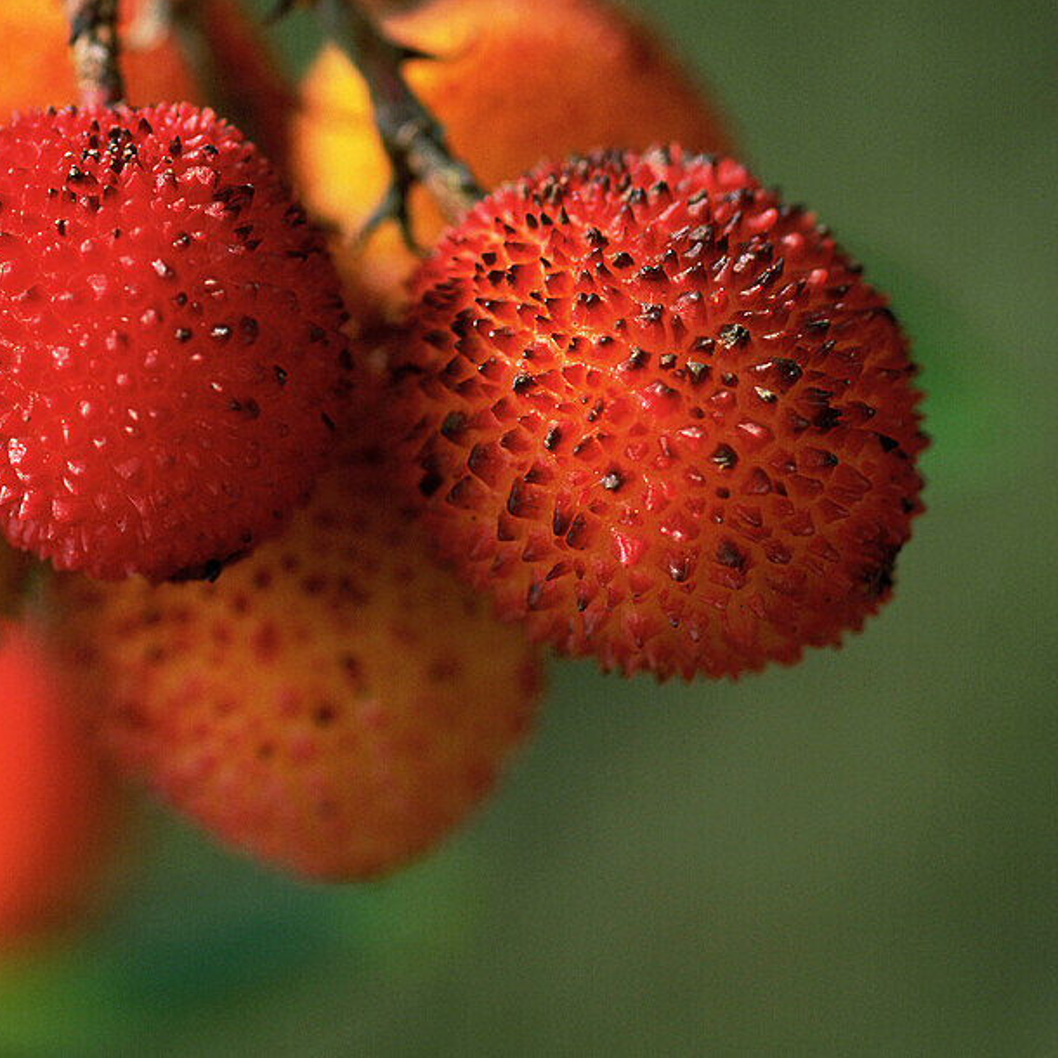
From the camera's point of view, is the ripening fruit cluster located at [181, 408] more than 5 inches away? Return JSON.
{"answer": false}
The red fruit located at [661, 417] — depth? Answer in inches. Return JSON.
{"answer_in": 3.6}
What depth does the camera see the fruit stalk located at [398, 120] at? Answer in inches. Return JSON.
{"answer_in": 4.0}
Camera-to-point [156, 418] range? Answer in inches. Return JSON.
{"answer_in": 3.5}
